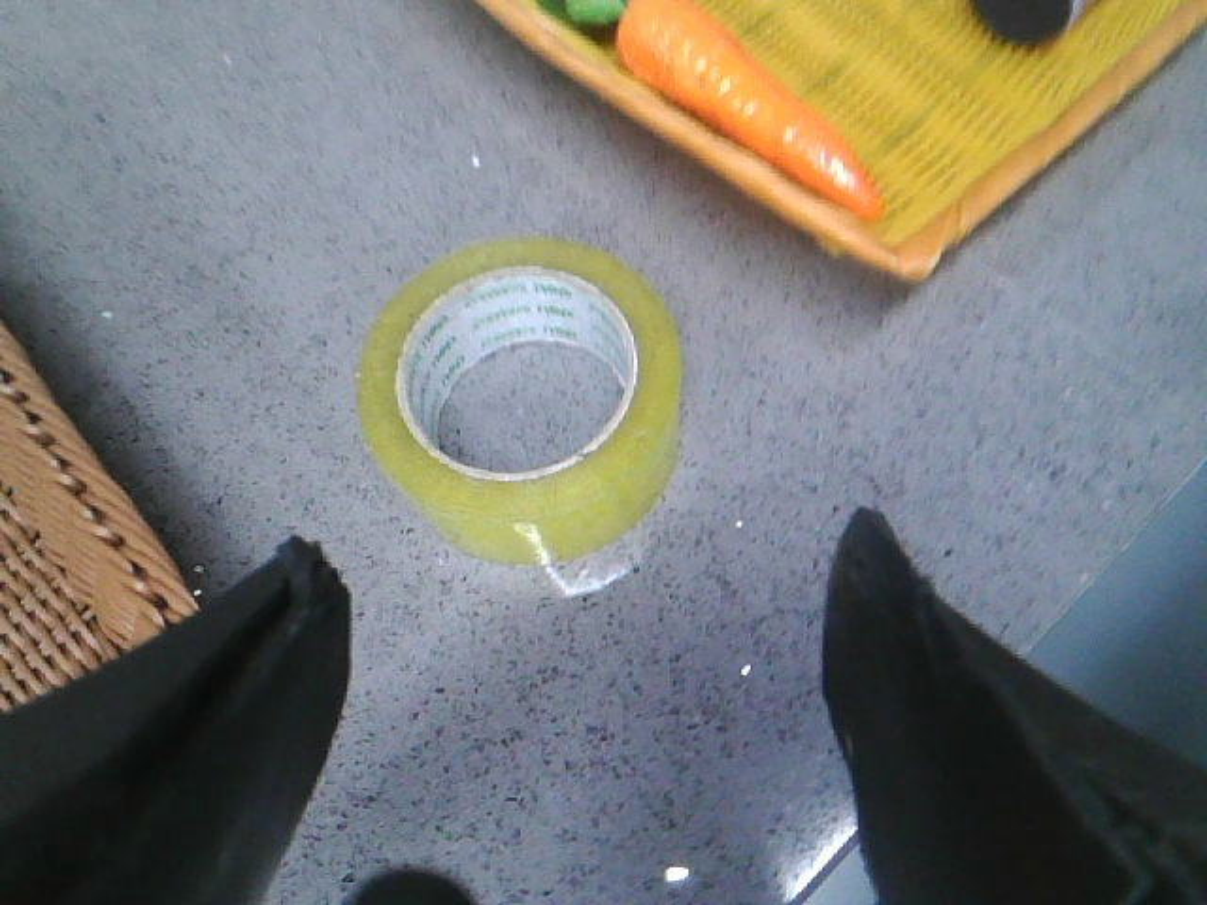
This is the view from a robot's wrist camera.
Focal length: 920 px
[request] Can you estimate how wide the tape actually is?
Options: 19.0 centimeters | 10.7 centimeters
[reply] 10.7 centimeters
[request] Camera distance of the yellow basket at column 953, row 114?
Options: 39.4 centimeters | 18.3 centimeters
[reply] 39.4 centimeters
